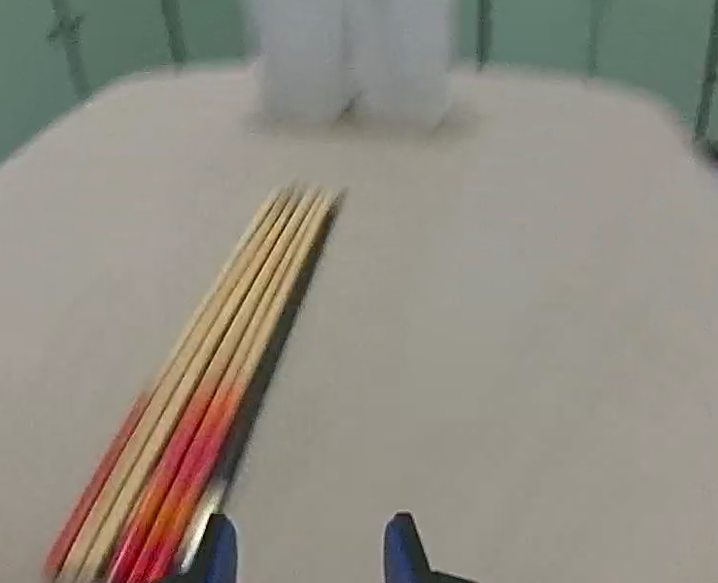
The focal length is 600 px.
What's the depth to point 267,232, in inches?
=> 12.1 in
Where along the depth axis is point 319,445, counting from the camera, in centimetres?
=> 19.7 cm
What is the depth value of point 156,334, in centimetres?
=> 24.8 cm
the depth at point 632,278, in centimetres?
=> 27.2 cm
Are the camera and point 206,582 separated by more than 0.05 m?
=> yes
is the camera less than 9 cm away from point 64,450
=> no
